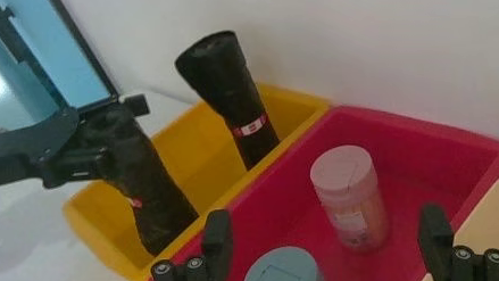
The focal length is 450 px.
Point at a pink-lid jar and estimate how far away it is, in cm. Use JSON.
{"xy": [344, 182], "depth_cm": 33.1}
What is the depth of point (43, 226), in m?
0.539
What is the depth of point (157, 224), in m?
0.384
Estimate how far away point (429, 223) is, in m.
0.159
